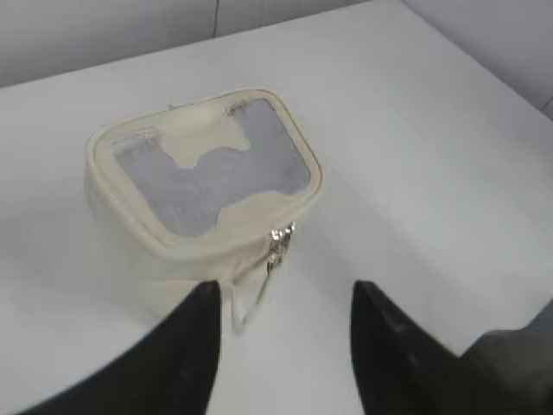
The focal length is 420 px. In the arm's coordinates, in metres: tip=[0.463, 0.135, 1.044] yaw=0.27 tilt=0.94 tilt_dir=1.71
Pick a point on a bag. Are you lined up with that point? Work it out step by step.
Bag: pixel (202, 188)
Going straight down, the gripper lands at: (216, 413)
Error right in the picture ≈ -0.032 m
Error up in the picture ≈ 0.143 m
Picture right, in the arm's axes = (cos(yaw), sin(yaw)) = (cos(0.27), sin(0.27)) = (0.964, 0.267)
Picture up, in the arm's axes = (-sin(yaw), cos(yaw)) = (-0.267, 0.964)
Move = error right × picture right + error up × picture up = -0.032 × (0.964, 0.267) + 0.143 × (-0.267, 0.964) = (-0.069, 0.129) m
Goal = tip + move = (0.463, 0.135) + (-0.069, 0.129) = (0.394, 0.264) m
Distance to move = √((-0.069)² + 0.129²) = 0.146 m
Lined up (within 0.02 m)? 0.146 ≥ 0.02, so no
